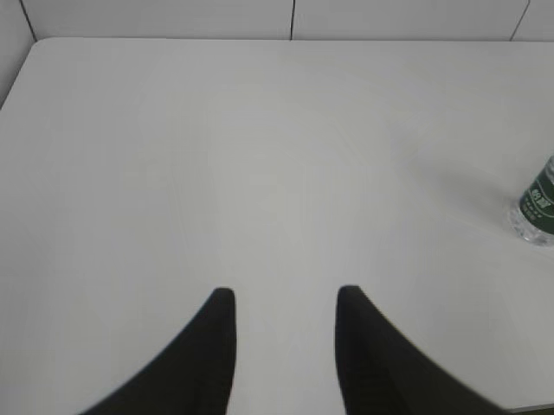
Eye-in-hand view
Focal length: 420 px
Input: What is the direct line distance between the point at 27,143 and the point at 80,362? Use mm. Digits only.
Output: 286
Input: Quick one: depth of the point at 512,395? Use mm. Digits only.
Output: 347
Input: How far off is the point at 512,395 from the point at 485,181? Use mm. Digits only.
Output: 253
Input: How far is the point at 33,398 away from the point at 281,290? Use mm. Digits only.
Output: 211
